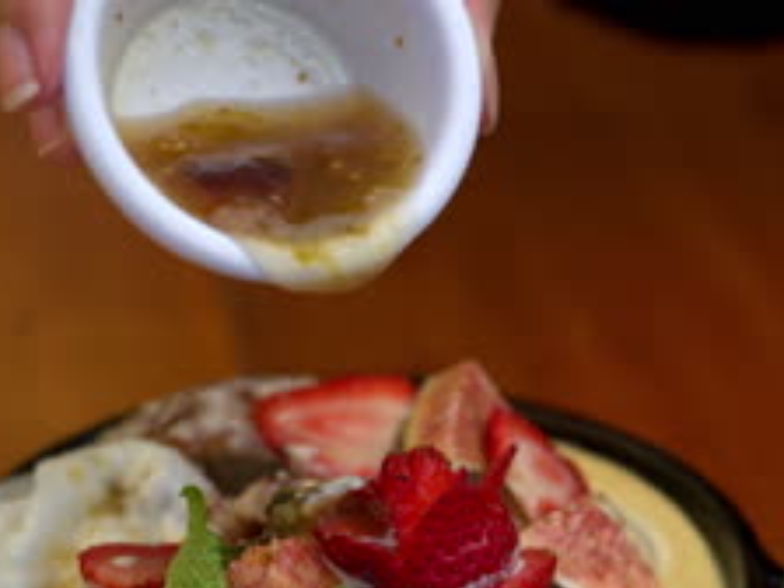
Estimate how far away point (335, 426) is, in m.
0.546
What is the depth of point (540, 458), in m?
0.530
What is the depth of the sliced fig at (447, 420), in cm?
54.0
